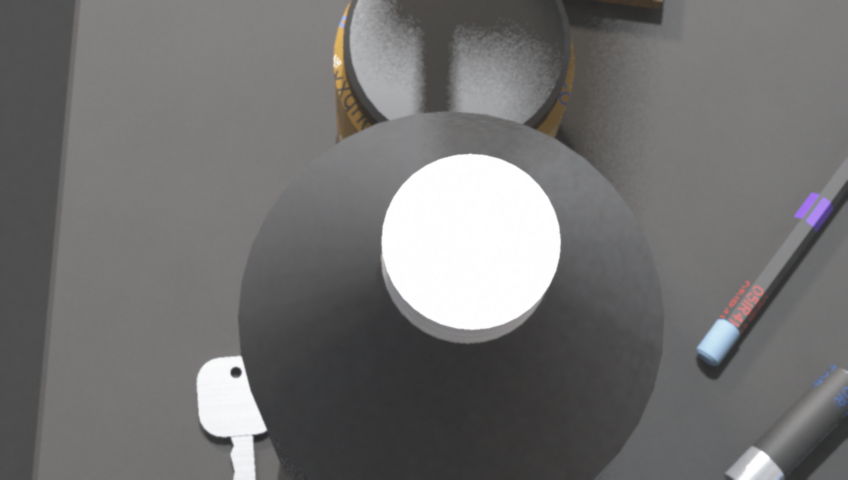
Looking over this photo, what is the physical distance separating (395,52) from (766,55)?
16.4 centimetres

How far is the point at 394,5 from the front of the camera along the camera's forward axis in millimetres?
572

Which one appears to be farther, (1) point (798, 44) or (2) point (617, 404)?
(1) point (798, 44)

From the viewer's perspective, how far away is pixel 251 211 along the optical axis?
0.66 meters

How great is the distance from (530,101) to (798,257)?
0.463 feet

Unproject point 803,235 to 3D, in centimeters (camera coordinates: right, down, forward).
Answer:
(12.2, -0.1, 65.8)

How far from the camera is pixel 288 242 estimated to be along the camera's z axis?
40.8 cm

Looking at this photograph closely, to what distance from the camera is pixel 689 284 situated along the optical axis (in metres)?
0.66

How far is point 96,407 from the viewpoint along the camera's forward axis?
2.128 feet

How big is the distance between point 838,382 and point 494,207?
0.32 m

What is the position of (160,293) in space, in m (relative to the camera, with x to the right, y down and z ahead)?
(-0.085, 0.017, 0.657)

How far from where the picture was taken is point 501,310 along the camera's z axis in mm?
343

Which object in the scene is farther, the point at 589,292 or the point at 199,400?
the point at 199,400

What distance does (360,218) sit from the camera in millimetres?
384

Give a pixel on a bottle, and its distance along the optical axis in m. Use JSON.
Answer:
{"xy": [450, 308], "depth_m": 0.343}

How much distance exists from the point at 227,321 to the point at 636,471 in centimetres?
13.9

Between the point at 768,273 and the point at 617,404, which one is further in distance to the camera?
the point at 768,273

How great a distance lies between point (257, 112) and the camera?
2.197ft
